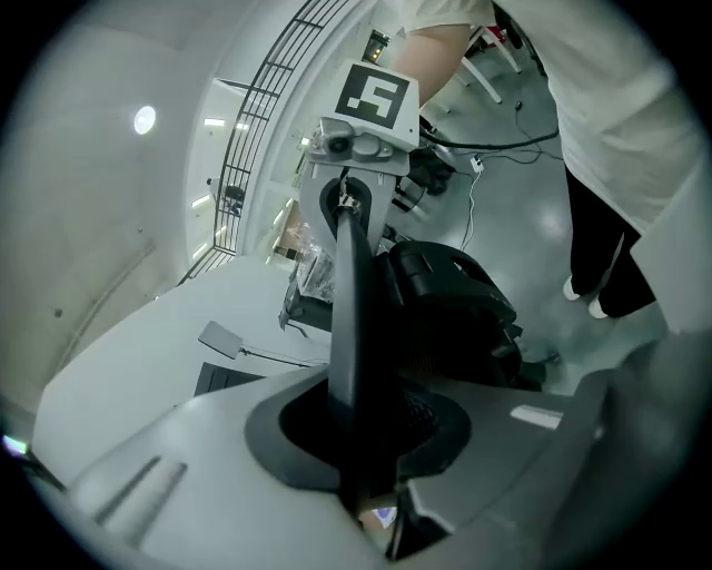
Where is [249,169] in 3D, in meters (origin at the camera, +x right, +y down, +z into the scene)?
(-2.701, -2.823, 3.402)

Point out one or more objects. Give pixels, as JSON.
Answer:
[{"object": "seat", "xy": [444, 301]}, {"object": "backrest", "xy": [345, 323]}]

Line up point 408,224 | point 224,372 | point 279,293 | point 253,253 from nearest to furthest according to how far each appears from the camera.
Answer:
point 224,372, point 408,224, point 279,293, point 253,253

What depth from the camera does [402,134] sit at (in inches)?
4.75

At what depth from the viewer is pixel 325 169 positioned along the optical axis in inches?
5.86

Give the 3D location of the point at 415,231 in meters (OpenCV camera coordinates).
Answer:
(0.694, -0.568, 1.834)

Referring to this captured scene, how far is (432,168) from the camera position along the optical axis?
4.890ft

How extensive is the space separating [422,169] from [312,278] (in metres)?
1.584

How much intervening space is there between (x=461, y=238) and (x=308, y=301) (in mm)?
1532

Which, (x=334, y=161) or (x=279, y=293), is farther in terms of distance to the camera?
(x=279, y=293)

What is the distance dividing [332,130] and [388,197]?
0.083 m

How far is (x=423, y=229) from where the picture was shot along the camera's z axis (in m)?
1.707

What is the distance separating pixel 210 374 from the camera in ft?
3.496

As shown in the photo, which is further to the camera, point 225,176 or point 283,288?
point 225,176

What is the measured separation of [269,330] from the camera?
1.844 metres

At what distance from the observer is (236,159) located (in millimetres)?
3178

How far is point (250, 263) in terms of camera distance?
8.791 feet

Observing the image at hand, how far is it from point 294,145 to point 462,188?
5049 millimetres
